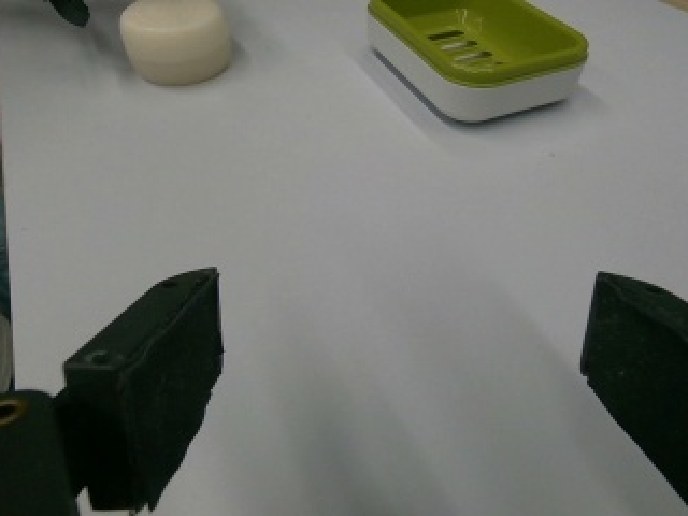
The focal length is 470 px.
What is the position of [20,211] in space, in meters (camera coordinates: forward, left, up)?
(0.225, 0.154, 0.022)

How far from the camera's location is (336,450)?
0.150 m

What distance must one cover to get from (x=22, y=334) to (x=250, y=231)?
0.096 meters

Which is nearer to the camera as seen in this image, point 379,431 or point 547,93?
point 379,431

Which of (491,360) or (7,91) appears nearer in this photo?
(491,360)

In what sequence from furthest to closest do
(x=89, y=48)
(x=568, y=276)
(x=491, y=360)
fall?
(x=89, y=48) > (x=568, y=276) > (x=491, y=360)

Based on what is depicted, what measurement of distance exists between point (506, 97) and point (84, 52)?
28.7 cm

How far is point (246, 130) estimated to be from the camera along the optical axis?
266 mm

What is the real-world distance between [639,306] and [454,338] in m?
0.099

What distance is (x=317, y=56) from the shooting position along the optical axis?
31.8 centimetres

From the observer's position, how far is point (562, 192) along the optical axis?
22.7 centimetres

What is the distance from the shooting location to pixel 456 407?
0.158 meters

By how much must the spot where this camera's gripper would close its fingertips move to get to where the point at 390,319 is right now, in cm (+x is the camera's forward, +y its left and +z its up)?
(6.9, -0.6, -1.7)

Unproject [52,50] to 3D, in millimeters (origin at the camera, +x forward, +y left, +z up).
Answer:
(331, 204, 146)

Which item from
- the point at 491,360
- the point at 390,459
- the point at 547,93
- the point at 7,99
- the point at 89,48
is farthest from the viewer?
the point at 89,48

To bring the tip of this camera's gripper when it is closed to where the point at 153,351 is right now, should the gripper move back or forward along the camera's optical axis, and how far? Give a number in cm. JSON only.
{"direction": "back", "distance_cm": 4.3}

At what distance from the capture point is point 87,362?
0.210 feet

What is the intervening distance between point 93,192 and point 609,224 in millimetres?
248

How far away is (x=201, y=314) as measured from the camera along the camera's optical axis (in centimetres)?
8.5

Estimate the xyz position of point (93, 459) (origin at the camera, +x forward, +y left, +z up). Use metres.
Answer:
(0.066, 0.035, -0.028)

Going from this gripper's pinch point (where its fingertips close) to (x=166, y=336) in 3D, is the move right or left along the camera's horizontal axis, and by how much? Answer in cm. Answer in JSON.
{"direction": "left", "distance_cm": 3.9}

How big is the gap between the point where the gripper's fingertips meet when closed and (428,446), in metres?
0.068

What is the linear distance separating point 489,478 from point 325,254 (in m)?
0.106

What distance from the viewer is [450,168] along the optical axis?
0.787 ft

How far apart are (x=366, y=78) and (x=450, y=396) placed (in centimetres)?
21.5

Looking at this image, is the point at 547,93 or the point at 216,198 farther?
the point at 547,93

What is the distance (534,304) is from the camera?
0.606 ft
